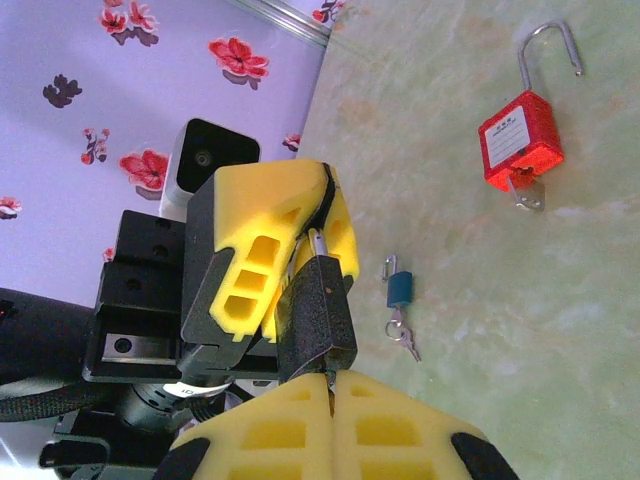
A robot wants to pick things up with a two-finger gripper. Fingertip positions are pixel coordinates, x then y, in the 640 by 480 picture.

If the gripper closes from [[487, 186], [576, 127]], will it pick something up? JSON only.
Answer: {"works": true}

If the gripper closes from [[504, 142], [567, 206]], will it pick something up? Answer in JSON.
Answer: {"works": false, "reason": "finger_hits_object"}

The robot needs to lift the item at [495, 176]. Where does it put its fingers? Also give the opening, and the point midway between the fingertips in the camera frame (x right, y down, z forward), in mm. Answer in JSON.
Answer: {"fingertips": [[487, 188], [579, 130]], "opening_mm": 61, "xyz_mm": [121, -46, 228]}

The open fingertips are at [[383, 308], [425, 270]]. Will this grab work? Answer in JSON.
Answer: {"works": true}

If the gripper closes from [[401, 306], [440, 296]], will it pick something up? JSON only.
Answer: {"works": false, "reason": "finger_hits_object"}

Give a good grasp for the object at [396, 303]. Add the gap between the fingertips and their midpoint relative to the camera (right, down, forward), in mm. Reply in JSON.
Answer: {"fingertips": [[385, 300], [422, 296]], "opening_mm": 45, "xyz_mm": [62, 45, 304]}

